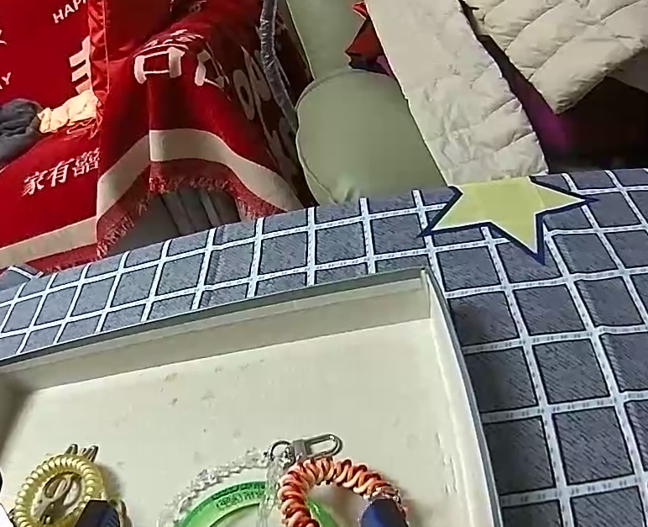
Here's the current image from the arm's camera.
distance camera to the spot at pixel (75, 161) (millimetres): 960
line length the spot at pixel (472, 245) to the spot at pixel (609, 65) (millimetres): 290
the spot at pixel (395, 303) range from camera (millimetres): 275
farther one between the spot at pixel (6, 215) and the spot at pixel (609, 65): spot at pixel (6, 215)
lens-to-spot at pixel (68, 128) distance (millimetres): 1183
spatial distance the spot at pixel (395, 303) to the spot at pixel (6, 215) (millimetres): 1002
camera-nearest of the spot at pixel (472, 245) and the spot at pixel (489, 138): spot at pixel (472, 245)
distance the spot at pixel (75, 161) to the spot at pixel (68, 128) (millimetres): 301
